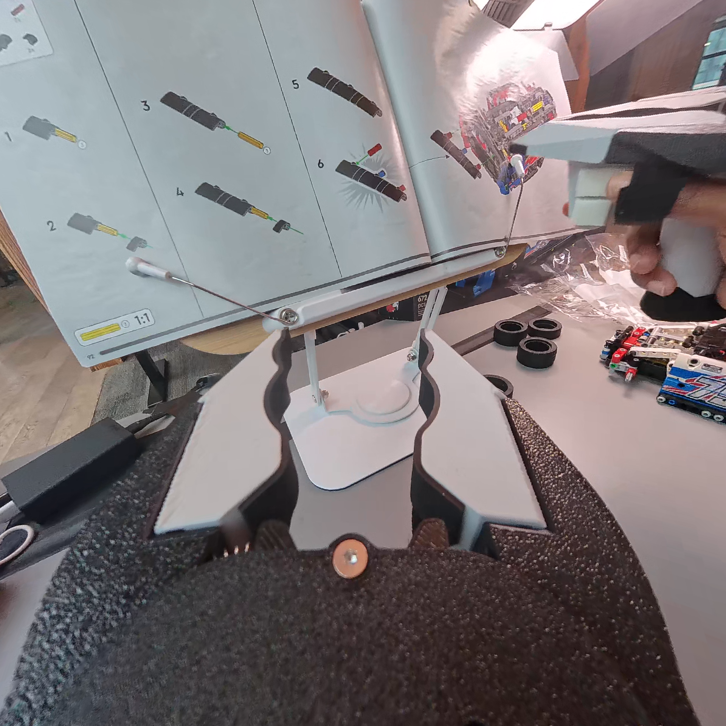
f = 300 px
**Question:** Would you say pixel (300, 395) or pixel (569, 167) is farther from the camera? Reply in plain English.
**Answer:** I'd go with pixel (300, 395).

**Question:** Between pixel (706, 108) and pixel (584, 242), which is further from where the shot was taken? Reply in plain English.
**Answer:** Pixel (584, 242), by depth.

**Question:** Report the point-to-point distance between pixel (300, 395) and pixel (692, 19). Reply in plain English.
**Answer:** Around 507.6 cm, point to point.

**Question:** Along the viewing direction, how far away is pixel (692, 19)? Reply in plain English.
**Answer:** Its depth is about 280.6 cm.

